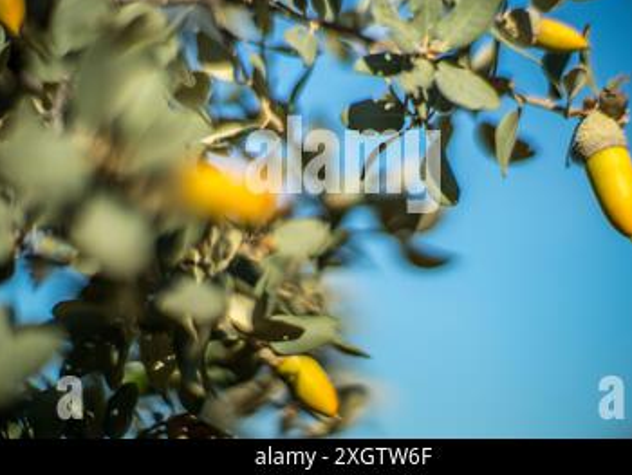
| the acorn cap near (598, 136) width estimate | 1.4 centimeters |
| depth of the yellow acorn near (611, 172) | 28.6 centimeters |
